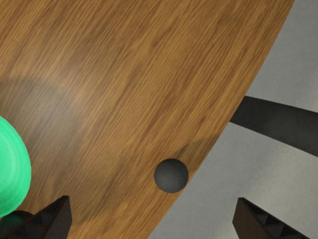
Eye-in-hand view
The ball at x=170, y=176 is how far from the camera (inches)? 9.9 in
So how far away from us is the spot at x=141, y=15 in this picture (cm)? 24.1 cm
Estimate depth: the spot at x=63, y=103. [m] 0.231 m
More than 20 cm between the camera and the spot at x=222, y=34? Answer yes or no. Yes
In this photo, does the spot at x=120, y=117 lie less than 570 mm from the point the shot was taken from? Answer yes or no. Yes
